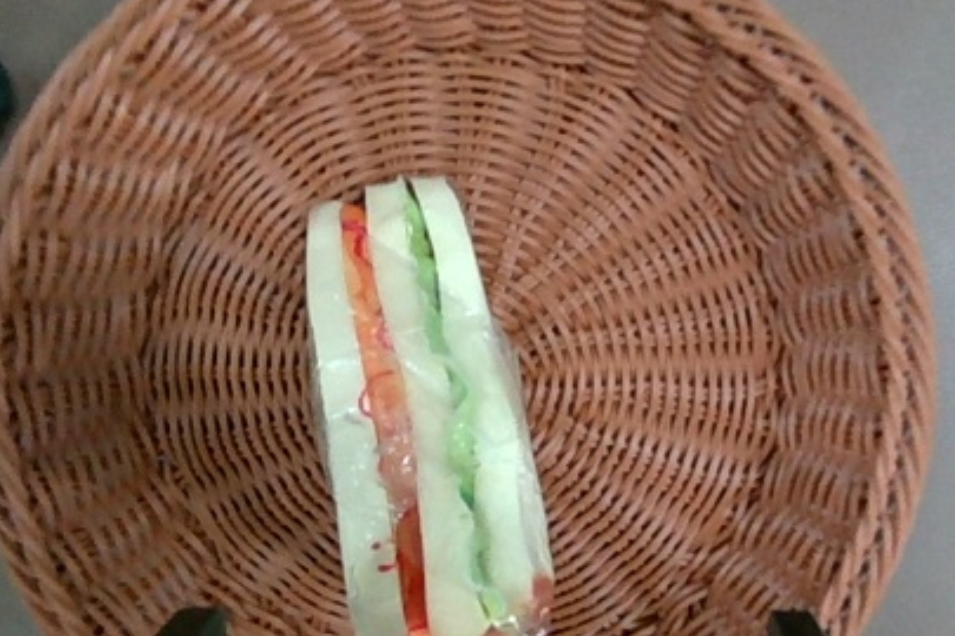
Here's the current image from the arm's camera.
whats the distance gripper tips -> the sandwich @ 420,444 approx 79 mm
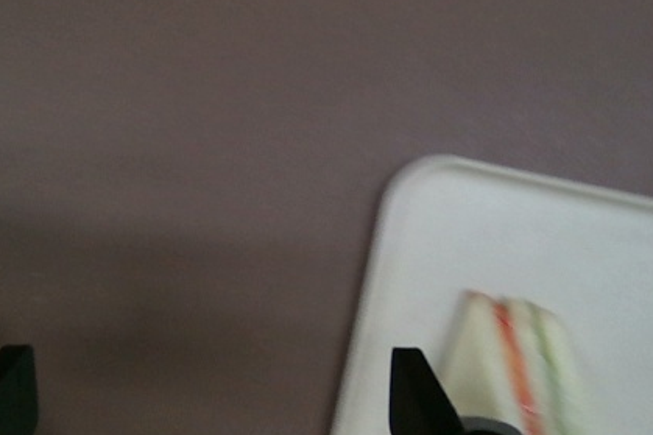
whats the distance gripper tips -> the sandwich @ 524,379 approx 223 mm
